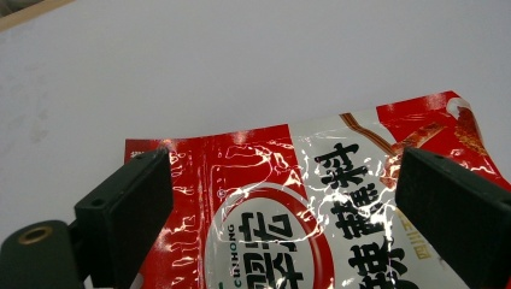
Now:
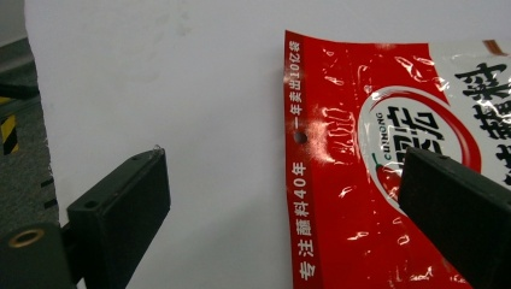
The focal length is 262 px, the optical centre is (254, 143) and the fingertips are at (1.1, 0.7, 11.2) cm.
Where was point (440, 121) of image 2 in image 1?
[295, 223]
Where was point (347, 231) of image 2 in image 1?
out of view
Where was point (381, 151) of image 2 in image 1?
[231, 276]
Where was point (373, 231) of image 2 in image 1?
out of view
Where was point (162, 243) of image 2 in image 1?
out of view
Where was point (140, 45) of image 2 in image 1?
out of view
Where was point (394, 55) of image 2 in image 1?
[253, 144]
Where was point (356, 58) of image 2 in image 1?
[210, 155]
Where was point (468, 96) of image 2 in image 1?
[326, 185]
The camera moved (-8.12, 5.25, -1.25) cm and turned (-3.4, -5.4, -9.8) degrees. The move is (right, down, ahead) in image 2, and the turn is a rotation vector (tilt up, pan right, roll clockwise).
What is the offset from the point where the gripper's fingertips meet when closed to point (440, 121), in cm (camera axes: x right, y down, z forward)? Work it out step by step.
In image 1: (295, 223)
Lens distortion: small
With the camera's turn undone = (295, 223) rotated by (3.4, 5.4, 9.8) degrees = (307, 215)
Shift in x = 307 - 440 = -133 px
Pixels from centre = 307 - 254 = 53 px
Depth = (focal length * move right - pixels from centre * move ahead) / shift = (262 * (-8.12) - 53 * (-1.25)) / (-133) = (-2127.44 - (-66.25)) / (-133) = -2061.19 / (-133) = 15.5 cm
Right of the camera = (x - centre x) * depth / focal length = (440 - 254) * 15.5 / 262 = 11.0 cm
Down from the camera = (y - centre y) * depth / focal length = (121 - 143) * 15.5 / 262 = -1.3 cm
From the fingertips = (right, down, depth) - fingertips = (11.0, -1.3, 15.5) - (1.1, 0.7, 11.2) = (9.9, -2.0, 4.3) cm
If I closed now, would that point be between the fingertips? no
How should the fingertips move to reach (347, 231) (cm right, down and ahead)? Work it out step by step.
In image 1: out of view, so can't triangulate
Estimated depth: about 12.5 cm
Right of the camera = (x - centre x) * depth / focal length = (347 - 254) * 12.5 / 262 = 4.4 cm
Down from the camera = (y - centre y) * depth / focal length = (231 - 143) * 12.5 / 262 = 4.2 cm
From the fingertips = (right, down, depth) - fingertips = (4.4, 4.2, 12.5) - (1.1, 0.7, 11.2) = (3.3, 3.5, 1.3) cm
If I closed now, would that point be between the fingertips? no
